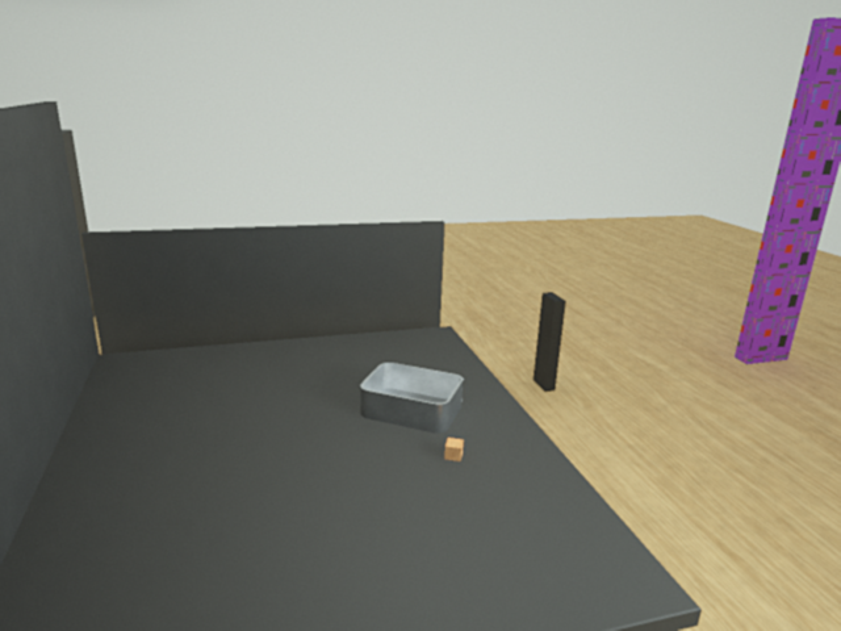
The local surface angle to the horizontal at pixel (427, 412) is 90°.
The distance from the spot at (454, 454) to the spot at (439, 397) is 21 cm.
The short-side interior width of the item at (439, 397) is 12 cm.
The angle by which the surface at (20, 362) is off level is 90°.
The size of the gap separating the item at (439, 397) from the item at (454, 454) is 6 cm.
